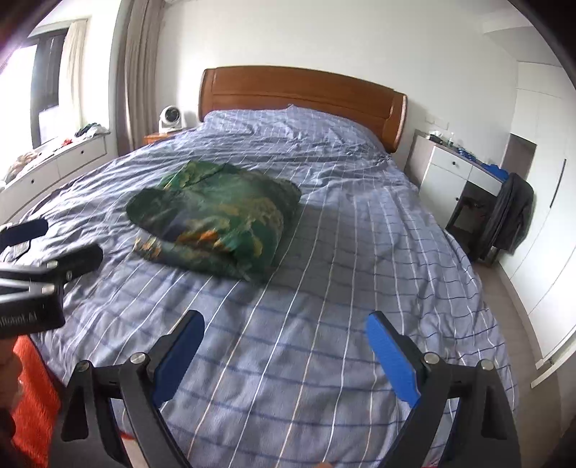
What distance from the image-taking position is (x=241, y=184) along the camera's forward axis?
389mm

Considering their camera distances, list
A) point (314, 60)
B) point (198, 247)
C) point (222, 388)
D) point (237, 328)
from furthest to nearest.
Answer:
point (314, 60)
point (198, 247)
point (237, 328)
point (222, 388)

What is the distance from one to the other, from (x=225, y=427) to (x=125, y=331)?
18.9 centimetres

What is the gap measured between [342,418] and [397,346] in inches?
7.19

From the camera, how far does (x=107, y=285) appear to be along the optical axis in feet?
0.963

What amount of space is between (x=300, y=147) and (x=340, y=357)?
116.9cm

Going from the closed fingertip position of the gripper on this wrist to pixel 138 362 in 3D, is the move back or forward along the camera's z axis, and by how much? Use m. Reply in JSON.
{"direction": "back", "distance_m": 0.067}

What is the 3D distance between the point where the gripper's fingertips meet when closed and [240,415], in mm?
153

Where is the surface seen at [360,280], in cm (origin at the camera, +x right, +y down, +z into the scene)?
(13.3, 5.6, 36.9)

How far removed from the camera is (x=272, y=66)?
136.5 centimetres

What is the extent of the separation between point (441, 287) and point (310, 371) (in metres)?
0.356

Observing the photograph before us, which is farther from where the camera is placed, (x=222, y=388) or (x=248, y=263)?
(x=248, y=263)

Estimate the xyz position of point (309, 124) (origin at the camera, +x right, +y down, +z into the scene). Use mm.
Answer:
(168, -855, 1340)

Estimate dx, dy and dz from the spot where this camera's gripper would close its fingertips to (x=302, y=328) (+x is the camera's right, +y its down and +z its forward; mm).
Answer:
(22, 68, 151)

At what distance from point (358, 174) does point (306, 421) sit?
939 millimetres

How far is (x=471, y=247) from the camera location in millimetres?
1414

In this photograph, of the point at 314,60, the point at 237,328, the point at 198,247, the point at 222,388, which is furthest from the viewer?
the point at 314,60

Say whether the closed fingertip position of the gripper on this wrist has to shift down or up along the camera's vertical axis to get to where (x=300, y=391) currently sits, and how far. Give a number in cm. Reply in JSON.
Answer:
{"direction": "down", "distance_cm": 12.2}

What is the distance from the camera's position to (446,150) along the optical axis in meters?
1.207

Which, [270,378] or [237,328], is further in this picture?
[237,328]

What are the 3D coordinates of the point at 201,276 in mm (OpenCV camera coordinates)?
(-130, 43, 330)

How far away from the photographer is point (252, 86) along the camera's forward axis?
147.6 cm

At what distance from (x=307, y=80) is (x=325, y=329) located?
1.841 meters

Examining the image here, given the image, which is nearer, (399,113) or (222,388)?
(222,388)

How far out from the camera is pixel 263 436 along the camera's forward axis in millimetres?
163

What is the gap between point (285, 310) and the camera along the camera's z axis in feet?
0.989

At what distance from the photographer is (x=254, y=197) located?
1.204 feet
